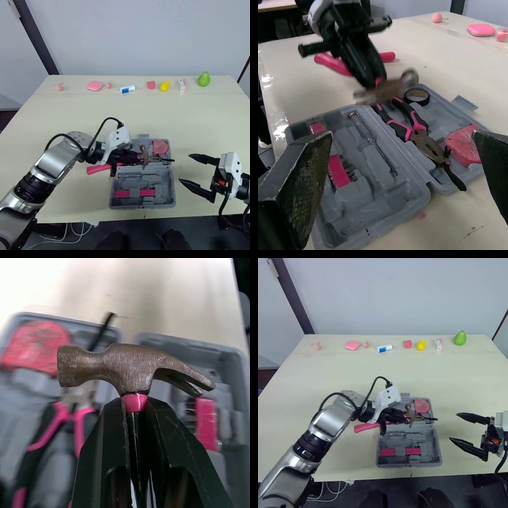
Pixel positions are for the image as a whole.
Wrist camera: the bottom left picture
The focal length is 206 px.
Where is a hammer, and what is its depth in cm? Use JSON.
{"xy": [125, 370], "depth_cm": 9.4}
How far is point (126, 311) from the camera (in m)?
0.25
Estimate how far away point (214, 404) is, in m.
0.18
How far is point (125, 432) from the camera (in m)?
0.07
